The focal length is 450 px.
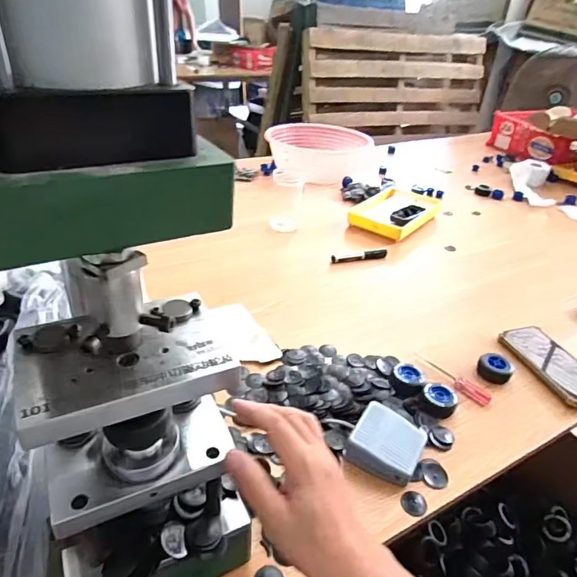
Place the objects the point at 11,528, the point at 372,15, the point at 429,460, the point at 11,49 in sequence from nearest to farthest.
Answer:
the point at 11,49 → the point at 11,528 → the point at 429,460 → the point at 372,15

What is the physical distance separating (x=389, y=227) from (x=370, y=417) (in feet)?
2.00

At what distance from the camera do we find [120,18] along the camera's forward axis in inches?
7.45

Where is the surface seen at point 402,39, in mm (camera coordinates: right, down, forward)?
(637, -1386, 2493)

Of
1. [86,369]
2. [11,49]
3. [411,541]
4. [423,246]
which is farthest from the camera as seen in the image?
[423,246]

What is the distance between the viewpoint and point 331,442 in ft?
1.85

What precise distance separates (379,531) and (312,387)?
0.692 feet

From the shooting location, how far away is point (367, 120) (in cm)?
267.4

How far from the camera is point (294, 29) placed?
8.017 ft

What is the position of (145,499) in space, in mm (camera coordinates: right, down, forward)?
(-109, 161, 342)

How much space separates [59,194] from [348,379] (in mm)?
540

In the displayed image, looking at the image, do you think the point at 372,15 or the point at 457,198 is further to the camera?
the point at 372,15

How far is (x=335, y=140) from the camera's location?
1.49 m

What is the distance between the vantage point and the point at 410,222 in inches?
45.71

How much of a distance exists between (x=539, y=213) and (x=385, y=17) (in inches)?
63.36

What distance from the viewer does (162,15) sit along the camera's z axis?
0.20 metres

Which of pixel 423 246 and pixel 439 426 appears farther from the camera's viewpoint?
pixel 423 246

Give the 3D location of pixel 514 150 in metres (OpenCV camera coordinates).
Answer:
(0.939, -0.574, 1.859)

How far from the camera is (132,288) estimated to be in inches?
11.59

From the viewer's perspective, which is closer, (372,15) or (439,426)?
(439,426)

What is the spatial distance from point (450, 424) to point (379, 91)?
2409mm

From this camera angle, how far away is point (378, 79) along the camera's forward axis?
2551 millimetres

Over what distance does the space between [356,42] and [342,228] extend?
1703 millimetres
